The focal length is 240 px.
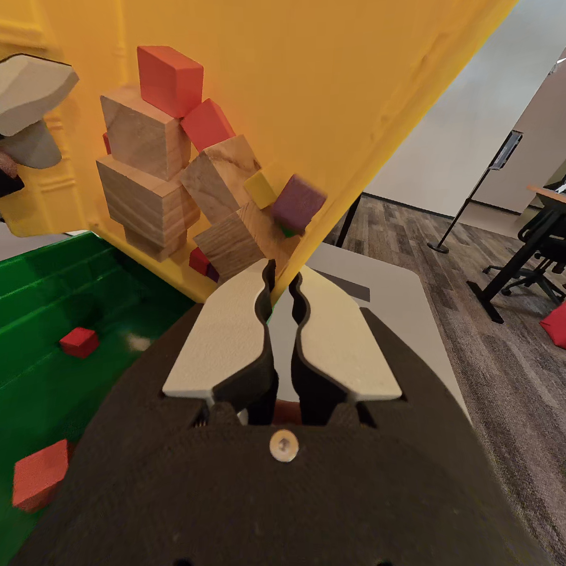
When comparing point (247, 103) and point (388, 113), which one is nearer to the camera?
point (388, 113)

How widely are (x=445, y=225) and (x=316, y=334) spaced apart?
15.104ft

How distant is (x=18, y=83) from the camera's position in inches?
4.94

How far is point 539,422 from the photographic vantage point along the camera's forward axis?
1133 millimetres

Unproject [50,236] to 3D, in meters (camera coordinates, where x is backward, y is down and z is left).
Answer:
(-0.393, -0.077, 0.385)

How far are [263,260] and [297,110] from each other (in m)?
0.089

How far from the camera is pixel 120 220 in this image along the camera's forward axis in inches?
7.31

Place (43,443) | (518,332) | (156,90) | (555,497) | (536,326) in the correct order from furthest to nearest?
(536,326), (518,332), (555,497), (43,443), (156,90)

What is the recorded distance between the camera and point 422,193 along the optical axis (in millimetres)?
4003

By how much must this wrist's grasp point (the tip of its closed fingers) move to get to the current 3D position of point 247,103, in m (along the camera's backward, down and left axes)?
(-0.002, -0.101, 0.023)

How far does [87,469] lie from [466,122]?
487.8 cm

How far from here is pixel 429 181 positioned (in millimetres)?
3882

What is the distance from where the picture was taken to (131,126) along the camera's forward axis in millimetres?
145

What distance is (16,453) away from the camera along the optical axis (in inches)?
6.96

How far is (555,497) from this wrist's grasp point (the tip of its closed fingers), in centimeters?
147.8

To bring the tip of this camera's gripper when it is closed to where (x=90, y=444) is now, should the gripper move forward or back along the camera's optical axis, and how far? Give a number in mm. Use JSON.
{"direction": "back", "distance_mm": 91}

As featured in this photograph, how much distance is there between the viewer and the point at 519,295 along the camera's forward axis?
2232 mm

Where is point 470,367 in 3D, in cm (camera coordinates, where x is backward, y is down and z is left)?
(-133.4, 47.6, -105.6)

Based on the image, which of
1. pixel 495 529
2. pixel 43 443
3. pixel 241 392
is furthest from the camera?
pixel 43 443

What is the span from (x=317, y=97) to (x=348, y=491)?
0.535 ft

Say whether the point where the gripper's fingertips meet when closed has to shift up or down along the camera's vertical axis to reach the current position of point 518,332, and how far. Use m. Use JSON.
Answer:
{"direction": "down", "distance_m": 0.369}

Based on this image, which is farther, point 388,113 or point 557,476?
point 557,476

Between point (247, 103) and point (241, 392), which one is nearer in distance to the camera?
point (241, 392)

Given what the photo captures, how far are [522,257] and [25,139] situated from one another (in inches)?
97.26

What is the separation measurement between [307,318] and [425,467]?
5.1 cm

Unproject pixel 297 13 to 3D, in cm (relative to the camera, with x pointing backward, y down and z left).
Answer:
(-11.8, -13.4, -0.7)

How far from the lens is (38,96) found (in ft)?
0.432
